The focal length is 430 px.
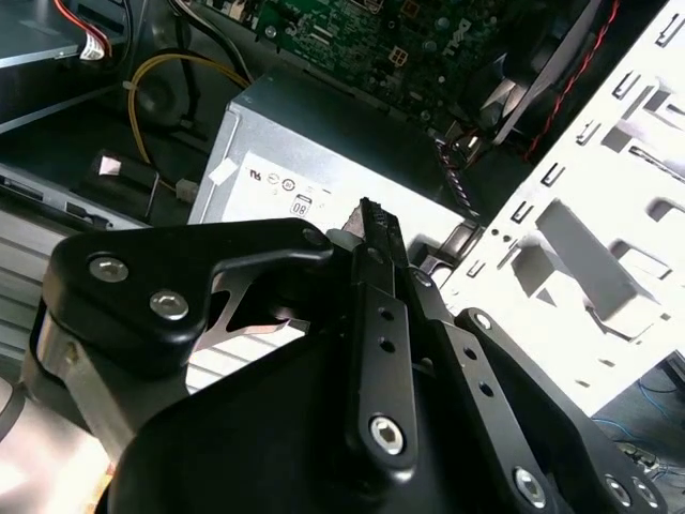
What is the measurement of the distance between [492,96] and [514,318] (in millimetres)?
280

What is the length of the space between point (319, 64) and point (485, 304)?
0.945ft

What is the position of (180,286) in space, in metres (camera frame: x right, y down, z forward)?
(-0.030, 0.006, 0.080)

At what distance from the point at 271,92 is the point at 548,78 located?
0.142 meters

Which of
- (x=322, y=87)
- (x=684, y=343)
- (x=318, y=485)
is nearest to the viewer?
(x=318, y=485)

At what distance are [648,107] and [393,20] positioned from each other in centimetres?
20.3

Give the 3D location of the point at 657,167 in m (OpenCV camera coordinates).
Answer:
(0.268, -0.073, 0.355)

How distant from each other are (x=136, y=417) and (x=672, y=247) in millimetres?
477

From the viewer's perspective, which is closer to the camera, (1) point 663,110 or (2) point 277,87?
(2) point 277,87

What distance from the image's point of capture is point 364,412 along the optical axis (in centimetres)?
6.6

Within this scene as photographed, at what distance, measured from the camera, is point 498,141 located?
0.653 ft

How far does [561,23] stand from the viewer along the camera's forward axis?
0.198m

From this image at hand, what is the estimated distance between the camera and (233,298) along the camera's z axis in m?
0.100

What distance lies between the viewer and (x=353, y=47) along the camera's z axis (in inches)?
12.20

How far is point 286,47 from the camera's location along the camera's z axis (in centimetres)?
31.3

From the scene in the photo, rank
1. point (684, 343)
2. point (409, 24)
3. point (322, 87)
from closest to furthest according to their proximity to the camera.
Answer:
point (409, 24) → point (322, 87) → point (684, 343)

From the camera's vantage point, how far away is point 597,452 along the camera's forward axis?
8.2cm

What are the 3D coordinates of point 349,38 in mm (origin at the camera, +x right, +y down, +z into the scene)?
(6, -157, 307)

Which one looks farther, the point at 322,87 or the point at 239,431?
the point at 322,87

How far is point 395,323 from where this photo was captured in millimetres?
93

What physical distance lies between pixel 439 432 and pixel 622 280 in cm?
25.8

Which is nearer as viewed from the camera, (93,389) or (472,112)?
(93,389)

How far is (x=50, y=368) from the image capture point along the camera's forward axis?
78 mm
